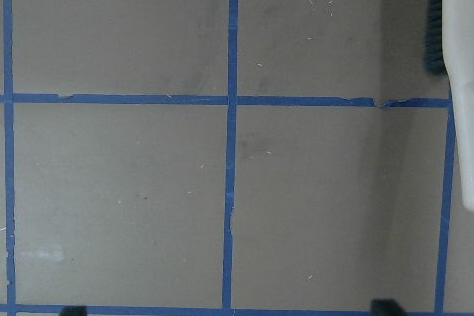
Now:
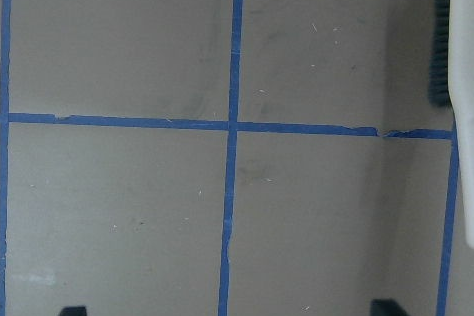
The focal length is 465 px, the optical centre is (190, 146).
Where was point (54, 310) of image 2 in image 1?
[63, 285]
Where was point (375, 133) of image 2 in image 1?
[372, 103]
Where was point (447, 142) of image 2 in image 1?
[443, 110]
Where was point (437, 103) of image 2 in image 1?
[432, 71]
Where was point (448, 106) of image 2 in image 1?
[443, 73]
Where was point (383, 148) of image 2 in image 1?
[381, 118]
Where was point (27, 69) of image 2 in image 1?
[29, 50]
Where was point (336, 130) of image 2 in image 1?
[334, 101]
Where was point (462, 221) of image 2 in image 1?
[460, 188]
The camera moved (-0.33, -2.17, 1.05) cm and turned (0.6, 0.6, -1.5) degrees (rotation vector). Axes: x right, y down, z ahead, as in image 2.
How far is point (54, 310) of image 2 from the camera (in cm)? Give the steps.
Same point in image 1: (63, 285)
Lens distortion: small
Corrected for the turn = (63, 285) rotated by (-0.6, -0.6, 1.5) degrees = (54, 287)
Disparity in y = 287 − 310 = -23 px
Pixels from centre = 287 − 146 = 141 px
Depth = (focal length × move down − pixels from centre × move ahead) / disparity = (465 × (-2.17) − 141 × 1.05) / (-23) = (-1009.05 − 148.05) / (-23) = -1157.1 / (-23) = 50.3 cm
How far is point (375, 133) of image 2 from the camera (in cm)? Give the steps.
Same point in image 1: (372, 103)
Lens distortion: small
Corrected for the turn = (372, 103) rotated by (-0.6, -0.6, 1.5) degrees = (367, 113)
Disparity in y = 113 − 133 = -20 px
Pixels from centre = 113 − 146 = -33 px
Depth = (focal length × move down − pixels from centre × move ahead) / disparity = (465 × (-2.17) − (-33) × 1.05) / (-20) = (-1009.05 − (-34.65)) / (-20) = -974.4 / (-20) = 48.7 cm
